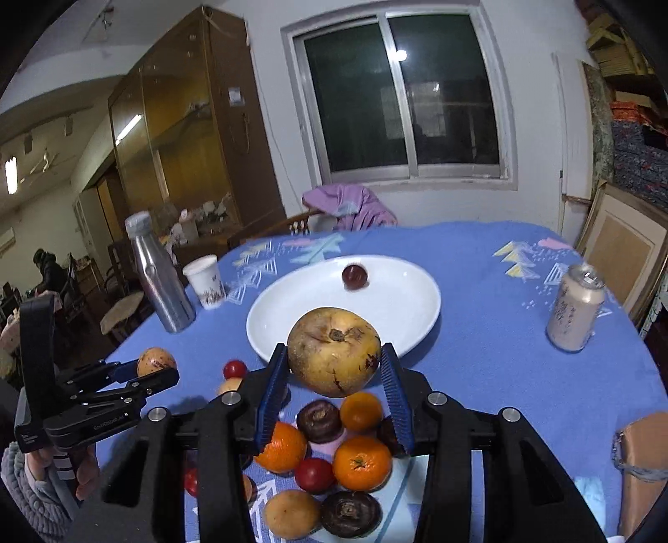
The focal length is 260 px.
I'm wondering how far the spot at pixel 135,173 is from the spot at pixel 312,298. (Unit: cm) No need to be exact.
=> Roughly 185 cm
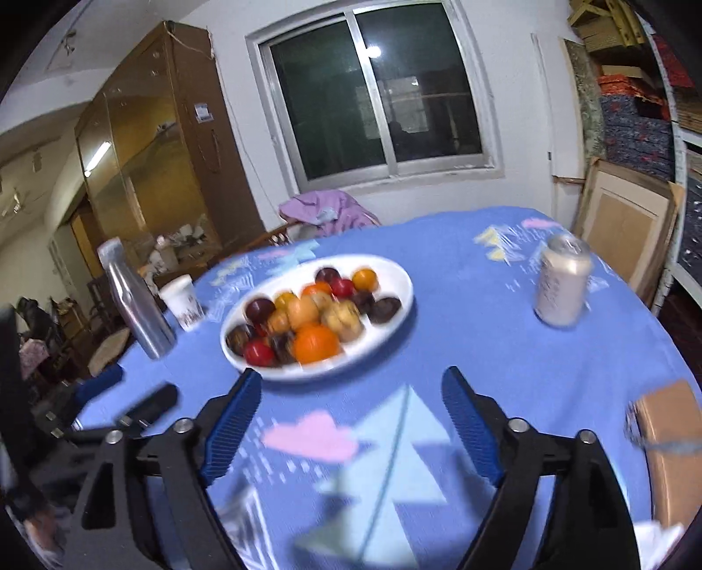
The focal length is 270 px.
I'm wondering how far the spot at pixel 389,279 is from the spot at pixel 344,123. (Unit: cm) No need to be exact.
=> Roughly 132 cm
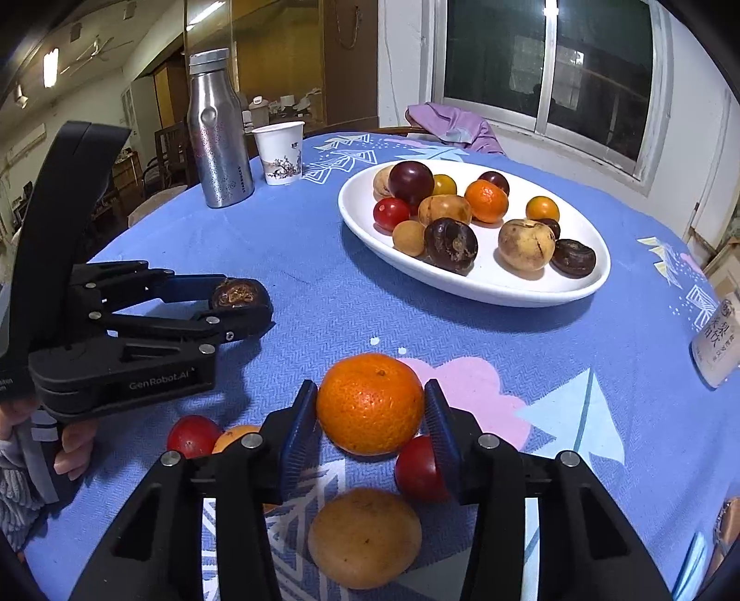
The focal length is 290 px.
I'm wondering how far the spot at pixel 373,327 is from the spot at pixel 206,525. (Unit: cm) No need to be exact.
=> Roughly 15 cm
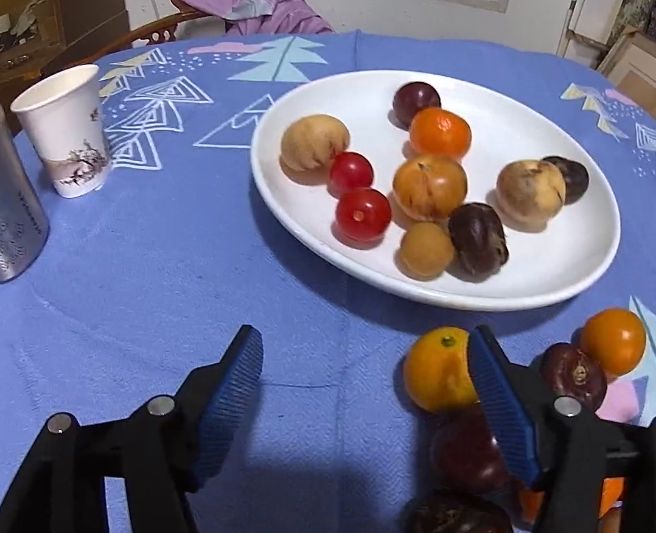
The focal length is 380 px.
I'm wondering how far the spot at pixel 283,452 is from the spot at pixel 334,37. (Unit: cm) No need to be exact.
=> Roughly 47 cm
